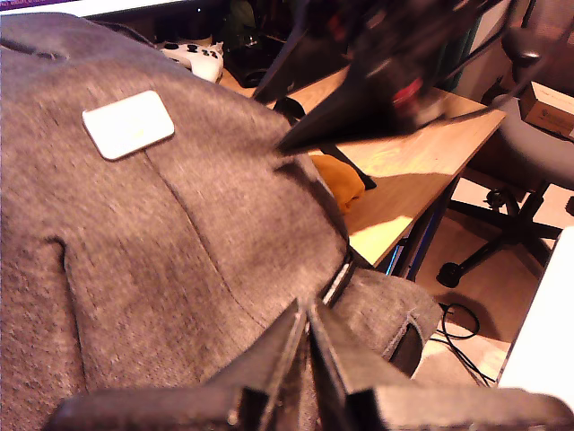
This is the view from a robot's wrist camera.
Now find how far the point at (152,68) is from the point at (426,22).
Options: 169 mm | 84 mm | 42 mm | 341 mm
=> 169 mm
need distance the point at (288,145) to the point at (353,322)
Options: 79 mm | 409 mm | 236 mm | 136 mm
=> 136 mm
How much deeper does the point at (353,322) sit in the image than the point at (141,229)?
Options: 91 mm | 712 mm | 181 mm | 359 mm
=> 91 mm
Farther one, the point at (103,38) or the point at (479,366)?
Options: the point at (479,366) | the point at (103,38)
=> the point at (479,366)
How far away does the point at (152,68) sit from the point where this was shot?
Options: 256 mm | 116 mm
=> 256 mm
Distance between the point at (141,229) and the point at (479,366) please
Options: 2423 mm | 4861 mm | 9750 mm | 1208 mm
=> 1208 mm
Please report the distance between the lens and the point at (426,22).
Options: 150 mm | 241 mm
=> 241 mm
